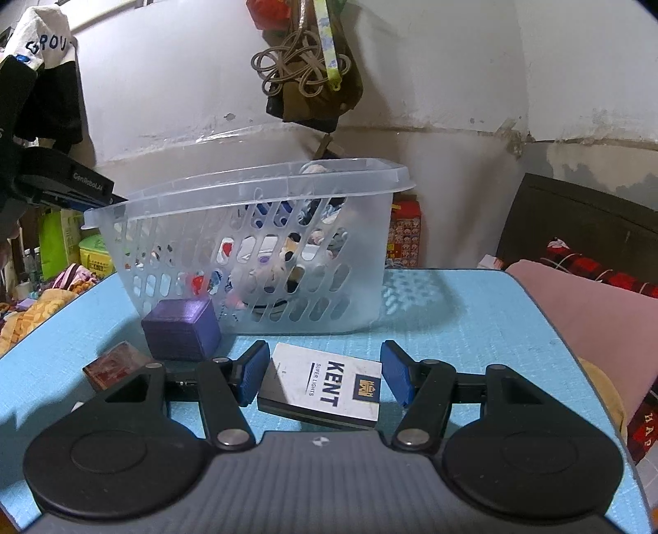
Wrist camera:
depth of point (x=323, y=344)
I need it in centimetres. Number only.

23.9

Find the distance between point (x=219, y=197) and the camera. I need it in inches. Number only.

7.3

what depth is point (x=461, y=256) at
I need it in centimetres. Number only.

118.0

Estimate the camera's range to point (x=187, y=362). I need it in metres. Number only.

0.221

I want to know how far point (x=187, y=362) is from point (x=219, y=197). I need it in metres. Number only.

0.132

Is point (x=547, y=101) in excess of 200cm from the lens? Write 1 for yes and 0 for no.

0

